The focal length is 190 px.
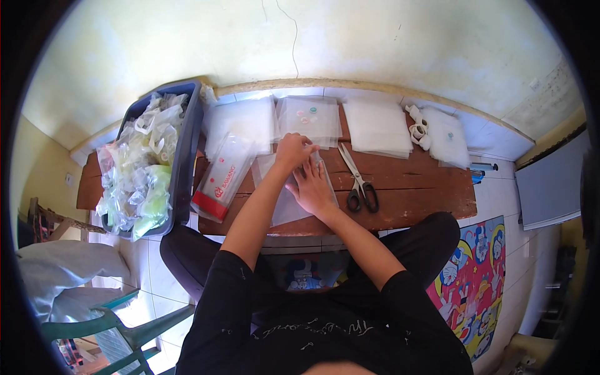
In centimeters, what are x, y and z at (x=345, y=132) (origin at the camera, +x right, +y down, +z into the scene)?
(13.3, -19.2, 56.1)

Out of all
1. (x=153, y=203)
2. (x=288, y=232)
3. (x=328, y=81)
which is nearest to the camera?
(x=153, y=203)

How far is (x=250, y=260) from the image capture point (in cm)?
33.2

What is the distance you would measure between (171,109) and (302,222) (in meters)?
0.522

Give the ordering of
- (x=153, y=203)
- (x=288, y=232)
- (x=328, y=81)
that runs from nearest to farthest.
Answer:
1. (x=153, y=203)
2. (x=288, y=232)
3. (x=328, y=81)

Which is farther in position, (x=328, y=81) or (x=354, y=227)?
(x=328, y=81)

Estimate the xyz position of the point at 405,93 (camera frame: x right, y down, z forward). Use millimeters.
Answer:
(387, -381, 571)

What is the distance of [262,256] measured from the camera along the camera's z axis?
739mm

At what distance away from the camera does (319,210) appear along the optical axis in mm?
465

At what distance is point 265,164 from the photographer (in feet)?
1.799

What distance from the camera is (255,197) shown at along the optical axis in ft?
1.254

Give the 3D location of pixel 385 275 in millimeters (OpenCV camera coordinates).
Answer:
(162, 157, 326)

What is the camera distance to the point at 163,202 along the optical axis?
0.351 m

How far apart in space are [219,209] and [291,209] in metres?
0.202

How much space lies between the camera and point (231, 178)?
0.512m

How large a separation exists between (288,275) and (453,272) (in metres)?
0.879

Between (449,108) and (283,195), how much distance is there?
2.542 feet

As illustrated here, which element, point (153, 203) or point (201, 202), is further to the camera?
point (201, 202)

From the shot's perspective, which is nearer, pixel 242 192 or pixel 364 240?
pixel 364 240

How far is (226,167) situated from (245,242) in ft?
0.904

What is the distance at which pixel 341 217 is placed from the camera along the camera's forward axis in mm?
438

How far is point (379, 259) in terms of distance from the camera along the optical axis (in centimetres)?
34.4

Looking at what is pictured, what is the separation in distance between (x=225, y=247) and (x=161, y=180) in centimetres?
23.1
